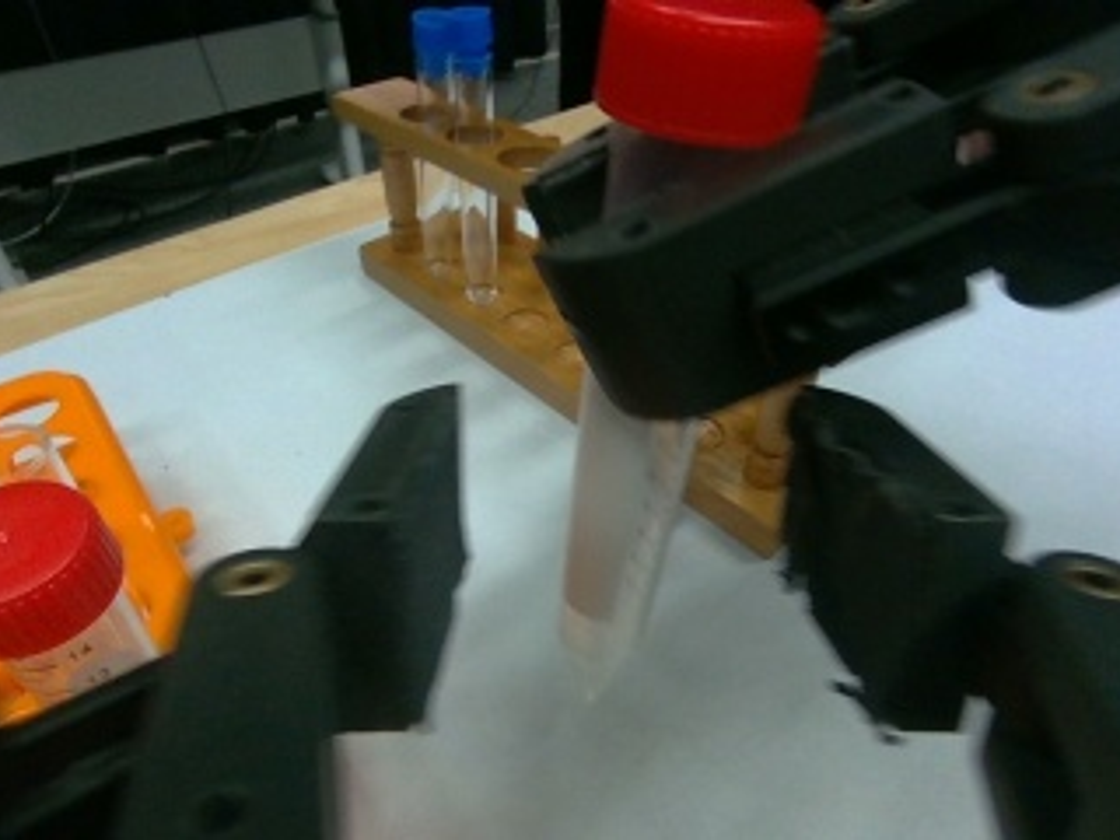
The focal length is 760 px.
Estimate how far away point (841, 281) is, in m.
0.076
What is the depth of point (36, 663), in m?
0.097
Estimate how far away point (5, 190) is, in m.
1.769
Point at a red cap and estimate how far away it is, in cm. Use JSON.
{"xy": [708, 61], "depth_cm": 6.9}
